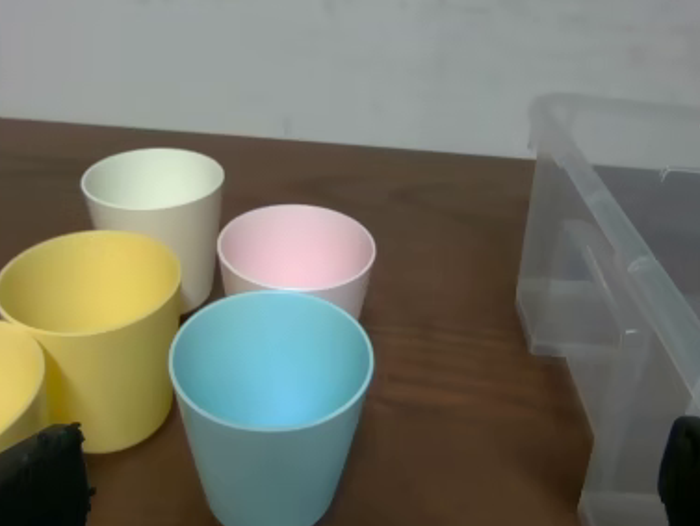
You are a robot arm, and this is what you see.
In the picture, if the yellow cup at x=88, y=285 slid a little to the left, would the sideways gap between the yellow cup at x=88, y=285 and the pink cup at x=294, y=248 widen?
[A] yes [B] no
A

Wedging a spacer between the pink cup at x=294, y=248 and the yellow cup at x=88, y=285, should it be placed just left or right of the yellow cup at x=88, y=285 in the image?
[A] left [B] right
B

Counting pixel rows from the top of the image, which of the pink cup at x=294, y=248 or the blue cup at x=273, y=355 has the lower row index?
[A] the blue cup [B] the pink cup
B

